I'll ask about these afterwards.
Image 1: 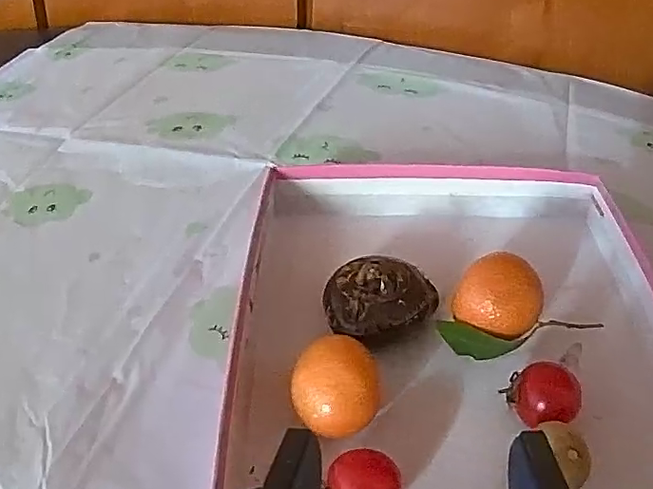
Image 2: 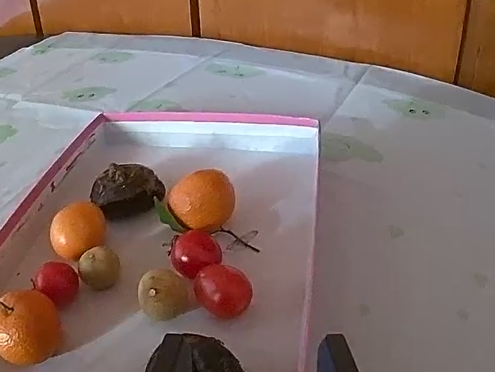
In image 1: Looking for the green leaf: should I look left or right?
Right

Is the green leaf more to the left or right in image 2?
Left

